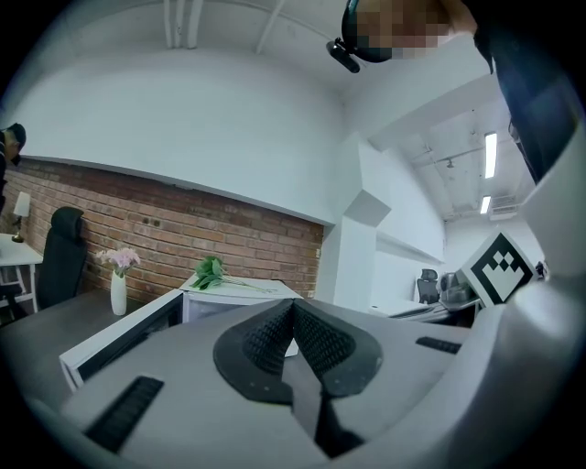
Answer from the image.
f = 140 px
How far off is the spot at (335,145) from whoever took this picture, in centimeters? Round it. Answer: 104 cm
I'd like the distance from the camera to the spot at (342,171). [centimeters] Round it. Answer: 95 cm
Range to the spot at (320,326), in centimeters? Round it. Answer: 7 cm
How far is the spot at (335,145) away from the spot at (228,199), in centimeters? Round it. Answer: 97 cm
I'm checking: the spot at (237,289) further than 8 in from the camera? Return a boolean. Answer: True
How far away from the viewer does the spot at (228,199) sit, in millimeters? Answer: 754 mm
